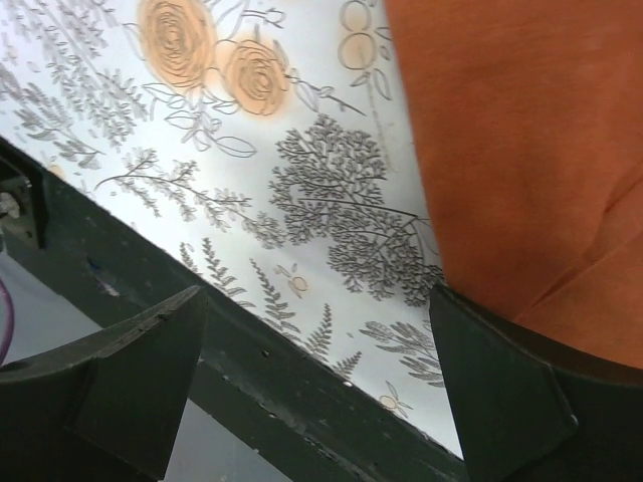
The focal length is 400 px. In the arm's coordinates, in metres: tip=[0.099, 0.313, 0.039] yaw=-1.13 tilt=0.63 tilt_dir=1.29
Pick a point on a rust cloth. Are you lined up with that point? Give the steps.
Rust cloth: at (525, 87)
Spot straight below the gripper: (347, 267)
Offset right in the picture: about 0.055 m
Offset up in the picture: about 0.075 m
Picture right, in the arm's axes = (cos(yaw), sin(yaw)) = (cos(-1.13), sin(-1.13)) = (0.427, -0.904)
Picture up, in the arm's axes = (-sin(yaw), cos(yaw)) = (0.904, 0.427)
Move = offset right * picture right + offset up * picture up = 0.055 * (0.427, -0.904) + 0.075 * (0.904, 0.427) = (0.091, -0.018) m
New position = tip + move = (0.099, 0.313) + (0.091, -0.018) = (0.190, 0.295) m
Distance to move = sqrt(0.091^2 + (-0.018)^2) = 0.093 m
Lined up (within 0.02 m)? 0.093 >= 0.02, so no
